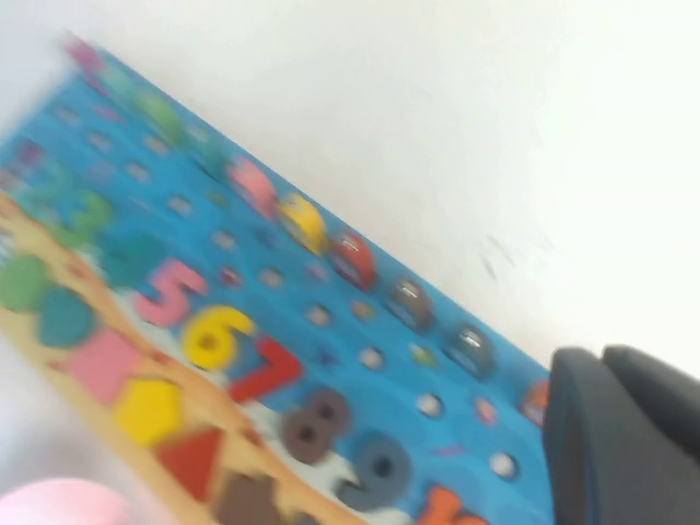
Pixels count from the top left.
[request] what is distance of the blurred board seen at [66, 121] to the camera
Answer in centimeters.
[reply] The camera is 45.6 cm from the blurred board seen at [66, 121].
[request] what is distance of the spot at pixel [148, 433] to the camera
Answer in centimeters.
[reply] The camera is 36.1 cm from the spot at pixel [148, 433].
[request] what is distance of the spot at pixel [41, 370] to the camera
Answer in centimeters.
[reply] The camera is 38.9 cm from the spot at pixel [41, 370].
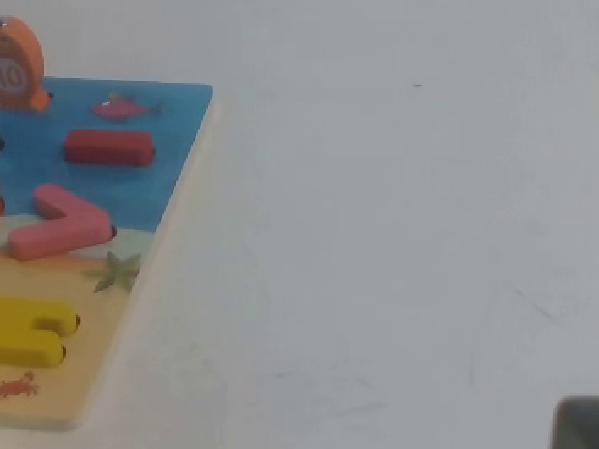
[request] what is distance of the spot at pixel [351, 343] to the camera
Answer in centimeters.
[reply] The camera is 31.0 cm from the spot at pixel [351, 343].
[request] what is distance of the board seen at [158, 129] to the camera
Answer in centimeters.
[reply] The camera is 40.2 cm from the board seen at [158, 129].
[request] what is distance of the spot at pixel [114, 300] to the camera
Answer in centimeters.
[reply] The camera is 32.4 cm from the spot at pixel [114, 300].
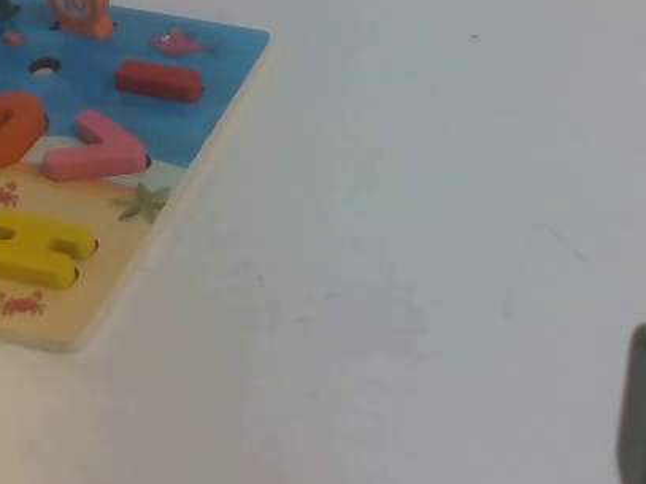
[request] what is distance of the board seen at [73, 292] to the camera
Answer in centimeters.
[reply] The camera is 29.7 cm from the board seen at [73, 292].
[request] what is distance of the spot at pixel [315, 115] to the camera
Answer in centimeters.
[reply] The camera is 37.4 cm from the spot at pixel [315, 115].
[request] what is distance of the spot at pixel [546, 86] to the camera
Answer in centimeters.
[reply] The camera is 38.7 cm from the spot at pixel [546, 86].
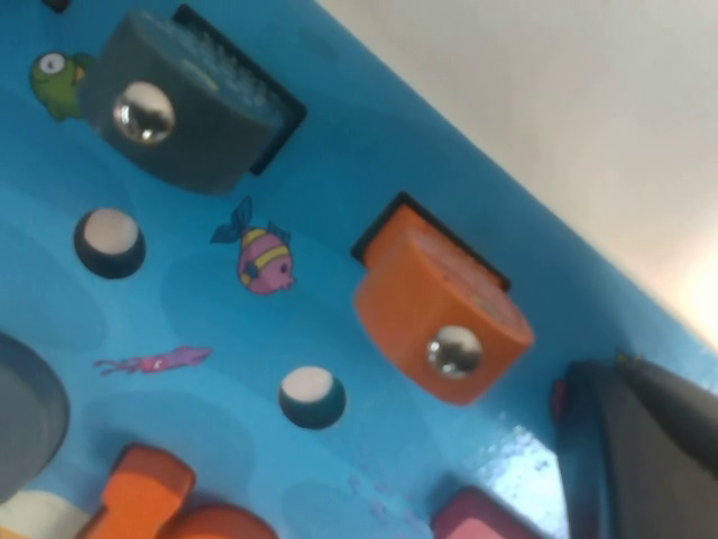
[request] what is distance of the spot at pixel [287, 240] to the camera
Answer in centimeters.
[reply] The camera is 12.1 cm from the spot at pixel [287, 240].
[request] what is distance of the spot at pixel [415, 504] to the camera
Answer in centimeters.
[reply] The camera is 13.2 cm from the spot at pixel [415, 504].
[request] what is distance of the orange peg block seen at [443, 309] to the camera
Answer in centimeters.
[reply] The camera is 8.6 cm from the orange peg block seen at [443, 309].
